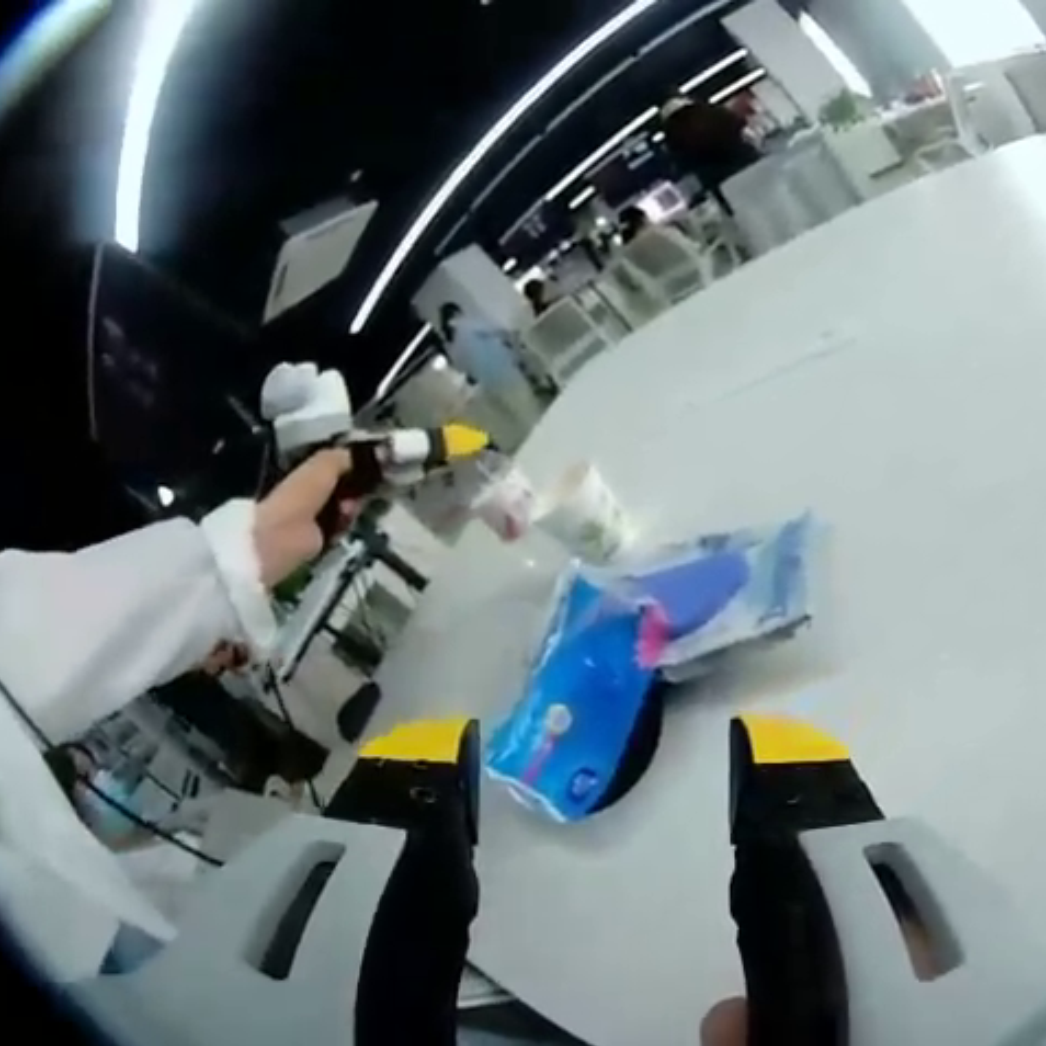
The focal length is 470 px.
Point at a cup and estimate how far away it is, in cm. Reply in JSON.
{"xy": [584, 516], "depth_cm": 38.8}
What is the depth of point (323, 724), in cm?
159.9
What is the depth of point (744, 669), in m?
0.244
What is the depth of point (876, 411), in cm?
30.7
